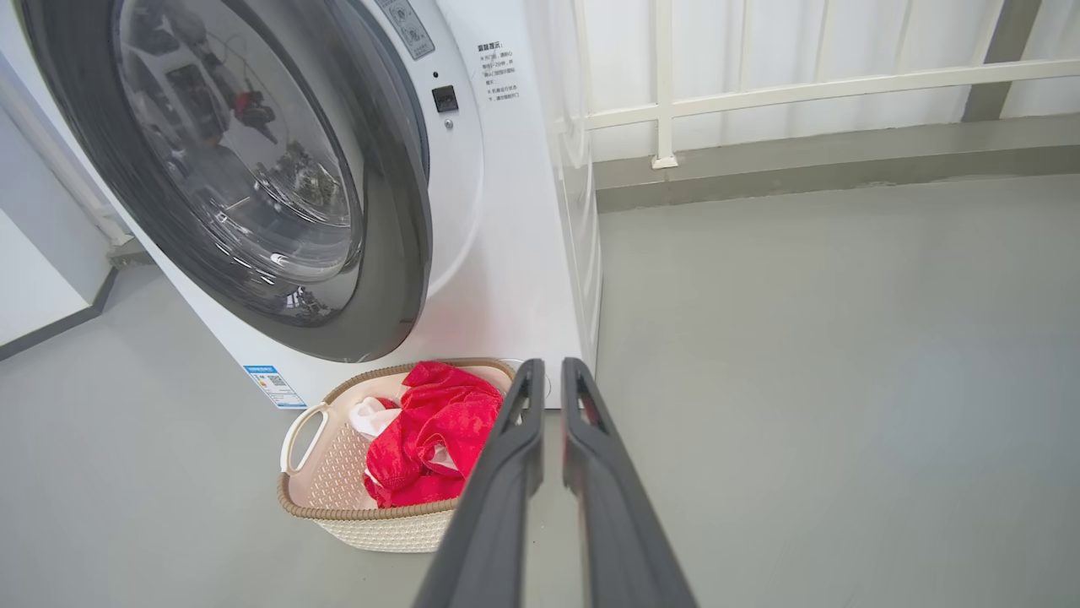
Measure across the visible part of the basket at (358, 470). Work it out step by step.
Real size ≈ 22.9 cm
Opposite edges: (333, 390), (385, 551)
Apparent size = √((385 − 333)² + (551 − 390)²) = 169 px
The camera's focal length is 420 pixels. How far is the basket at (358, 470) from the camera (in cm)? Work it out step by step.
Depth = focal length × real size ÷ apparent size = 420 × 22.9 ÷ 169 = 56.9 cm
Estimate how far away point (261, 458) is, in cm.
70.7
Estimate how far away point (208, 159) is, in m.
0.51
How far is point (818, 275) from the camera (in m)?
0.77
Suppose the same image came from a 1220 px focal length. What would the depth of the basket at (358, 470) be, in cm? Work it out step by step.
Depth = focal length × real size ÷ apparent size = 1220 × 22.9 ÷ 169 = 165.3 cm
